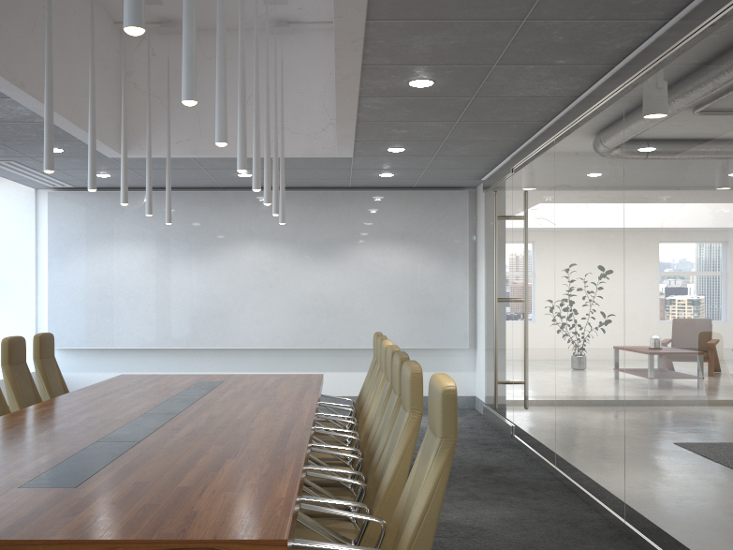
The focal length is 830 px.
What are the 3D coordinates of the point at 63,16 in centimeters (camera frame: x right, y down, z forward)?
(-290, -247, 791)

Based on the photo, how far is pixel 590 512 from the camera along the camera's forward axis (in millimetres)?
6804

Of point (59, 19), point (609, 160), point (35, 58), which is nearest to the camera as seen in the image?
point (609, 160)

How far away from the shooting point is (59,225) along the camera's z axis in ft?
42.3

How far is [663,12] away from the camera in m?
5.19

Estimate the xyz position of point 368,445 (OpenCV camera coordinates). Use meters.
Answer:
(0.01, 1.22, 5.93)

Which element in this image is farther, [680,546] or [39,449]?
[680,546]

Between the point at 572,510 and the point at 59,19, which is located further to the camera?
the point at 59,19

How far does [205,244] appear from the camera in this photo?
12958 mm

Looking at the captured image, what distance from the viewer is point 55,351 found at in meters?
13.0

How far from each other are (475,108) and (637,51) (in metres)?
1.98

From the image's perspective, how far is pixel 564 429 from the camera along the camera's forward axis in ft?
26.0

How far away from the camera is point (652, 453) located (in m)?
5.69

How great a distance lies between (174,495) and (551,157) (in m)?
5.95

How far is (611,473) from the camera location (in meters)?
6.54

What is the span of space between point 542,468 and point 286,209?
6.17m

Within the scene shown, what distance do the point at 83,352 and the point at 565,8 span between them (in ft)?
33.4

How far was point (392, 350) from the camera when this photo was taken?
19.8 ft

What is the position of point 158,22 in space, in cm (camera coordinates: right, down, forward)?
(-243, -296, 973)

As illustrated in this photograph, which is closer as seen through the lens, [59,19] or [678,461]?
[678,461]

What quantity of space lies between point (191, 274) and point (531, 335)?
19.3 feet

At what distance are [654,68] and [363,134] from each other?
3.75 meters

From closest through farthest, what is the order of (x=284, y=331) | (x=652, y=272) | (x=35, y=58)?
(x=652, y=272) → (x=35, y=58) → (x=284, y=331)
